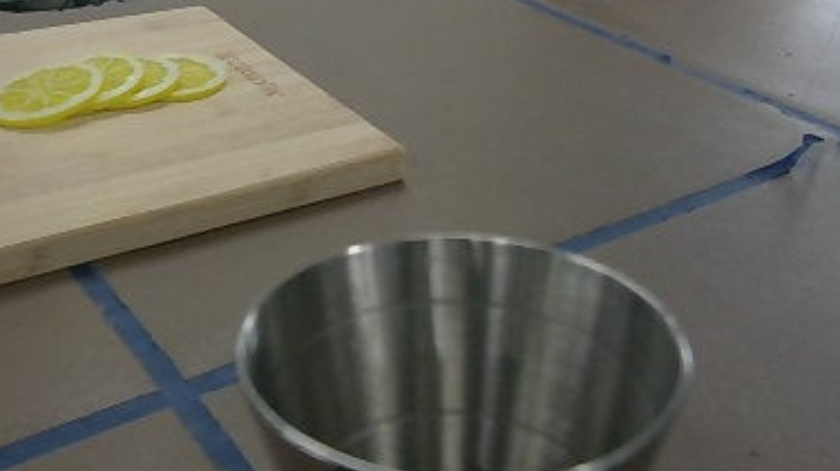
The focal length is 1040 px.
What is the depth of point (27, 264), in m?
0.41
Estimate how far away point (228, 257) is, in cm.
43.2
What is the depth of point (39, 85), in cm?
52.4
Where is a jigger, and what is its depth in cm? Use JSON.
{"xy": [468, 396], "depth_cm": 14.3}
